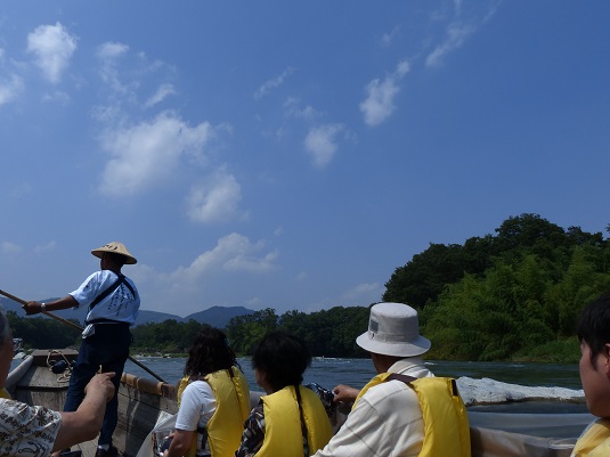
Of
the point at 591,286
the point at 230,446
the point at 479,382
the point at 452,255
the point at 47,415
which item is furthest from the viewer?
the point at 452,255

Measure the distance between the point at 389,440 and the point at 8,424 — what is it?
3.67 ft

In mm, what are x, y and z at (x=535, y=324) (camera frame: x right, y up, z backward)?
(11235, -4673, -32214)

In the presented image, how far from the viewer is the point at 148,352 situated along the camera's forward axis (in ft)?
179

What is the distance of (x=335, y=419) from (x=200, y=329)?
2.73 feet

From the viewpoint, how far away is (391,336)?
2.38 metres

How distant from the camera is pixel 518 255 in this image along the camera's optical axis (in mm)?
46659

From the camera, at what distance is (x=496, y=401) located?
5.49 m

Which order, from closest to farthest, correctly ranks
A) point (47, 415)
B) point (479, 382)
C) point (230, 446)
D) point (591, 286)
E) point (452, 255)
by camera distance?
1. point (47, 415)
2. point (230, 446)
3. point (479, 382)
4. point (591, 286)
5. point (452, 255)

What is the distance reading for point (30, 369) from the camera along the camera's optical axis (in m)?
6.24

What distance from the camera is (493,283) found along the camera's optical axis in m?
35.5

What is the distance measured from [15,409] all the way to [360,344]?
1163mm

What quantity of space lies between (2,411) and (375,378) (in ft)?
3.78

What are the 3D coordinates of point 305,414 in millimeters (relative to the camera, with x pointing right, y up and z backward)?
(0, -741, -2647)

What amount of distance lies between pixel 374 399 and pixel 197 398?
1333mm

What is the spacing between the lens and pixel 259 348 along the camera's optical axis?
2.80 metres

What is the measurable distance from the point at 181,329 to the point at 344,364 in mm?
26118

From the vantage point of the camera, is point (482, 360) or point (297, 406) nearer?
point (297, 406)

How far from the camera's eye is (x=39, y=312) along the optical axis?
16.2 ft

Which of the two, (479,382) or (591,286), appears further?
(591,286)

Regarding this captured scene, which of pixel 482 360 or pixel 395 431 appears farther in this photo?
pixel 482 360

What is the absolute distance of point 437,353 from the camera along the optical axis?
119 ft

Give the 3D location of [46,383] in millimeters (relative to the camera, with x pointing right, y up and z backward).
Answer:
(-2344, -1405, -6047)
